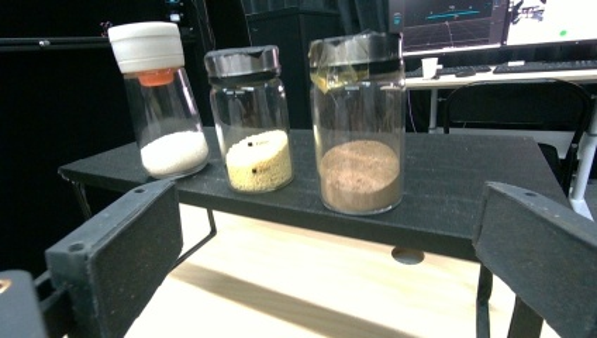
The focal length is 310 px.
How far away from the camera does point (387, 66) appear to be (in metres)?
0.164

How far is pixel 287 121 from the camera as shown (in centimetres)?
24.3

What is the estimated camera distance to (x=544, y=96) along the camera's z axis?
1026mm

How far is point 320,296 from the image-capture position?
16.68 inches

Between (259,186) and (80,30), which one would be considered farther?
(80,30)

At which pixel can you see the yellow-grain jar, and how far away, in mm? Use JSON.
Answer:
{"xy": [255, 119], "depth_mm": 219}

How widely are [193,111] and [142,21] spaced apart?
1.349 metres

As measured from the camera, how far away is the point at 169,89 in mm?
268

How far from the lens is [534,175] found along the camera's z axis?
0.727 feet

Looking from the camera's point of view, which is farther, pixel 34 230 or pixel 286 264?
pixel 34 230

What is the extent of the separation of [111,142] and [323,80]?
4.506ft

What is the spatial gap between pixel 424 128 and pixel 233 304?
1987 millimetres

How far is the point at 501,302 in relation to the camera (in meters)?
0.381

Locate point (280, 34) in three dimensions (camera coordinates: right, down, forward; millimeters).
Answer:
(-91, -721, 1643)

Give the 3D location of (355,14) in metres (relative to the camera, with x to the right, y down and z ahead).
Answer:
(0.399, -1.062, 2.106)

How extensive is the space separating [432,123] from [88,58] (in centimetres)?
178.1

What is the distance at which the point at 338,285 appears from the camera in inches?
17.27

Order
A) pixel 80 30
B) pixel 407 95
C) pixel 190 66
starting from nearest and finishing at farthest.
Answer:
pixel 80 30
pixel 190 66
pixel 407 95
